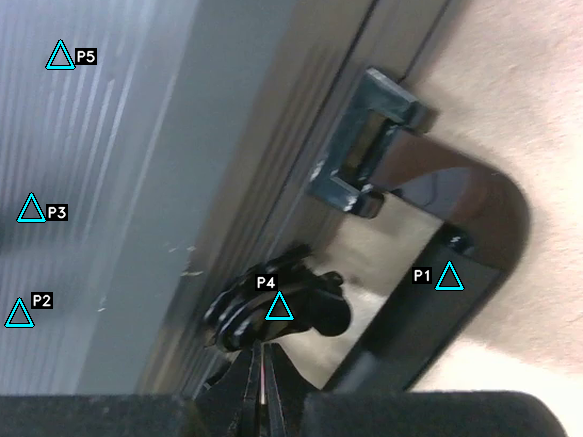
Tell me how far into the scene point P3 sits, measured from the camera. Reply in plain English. The camera is separated from point P3 by 4.8 inches.
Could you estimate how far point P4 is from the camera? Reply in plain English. Along the camera's viewing axis, point P4 is 5.6 inches out.
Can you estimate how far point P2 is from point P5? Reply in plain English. From point P5 to point P2 it is 3.2 inches.
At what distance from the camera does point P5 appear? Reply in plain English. Point P5 has a depth from the camera of 4.1 inches.
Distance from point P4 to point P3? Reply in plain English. The distance separating point P3 and point P4 is roughly 3.0 inches.
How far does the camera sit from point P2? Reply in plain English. From the viewpoint of this photo, point P2 is 5.4 inches away.
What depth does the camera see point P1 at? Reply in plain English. Measured from the camera, point P1 is 5.6 inches away.
